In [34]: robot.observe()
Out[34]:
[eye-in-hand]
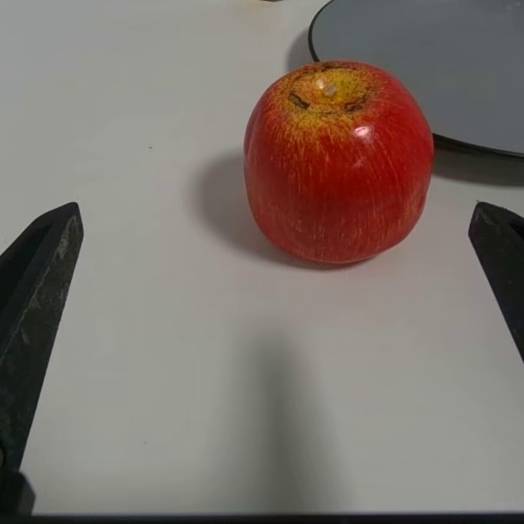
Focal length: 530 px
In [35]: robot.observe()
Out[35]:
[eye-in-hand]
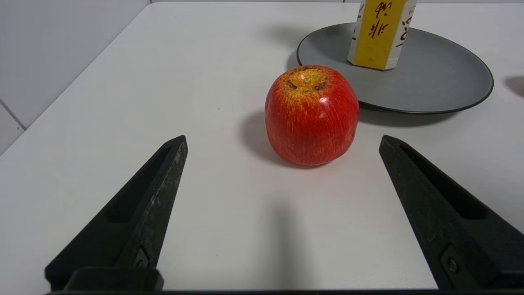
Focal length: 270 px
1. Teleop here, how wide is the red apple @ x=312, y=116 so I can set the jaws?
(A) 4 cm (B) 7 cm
B
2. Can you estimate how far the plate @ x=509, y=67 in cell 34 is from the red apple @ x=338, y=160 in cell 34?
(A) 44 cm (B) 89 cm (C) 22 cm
C
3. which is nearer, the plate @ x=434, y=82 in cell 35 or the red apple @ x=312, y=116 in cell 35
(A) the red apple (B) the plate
A
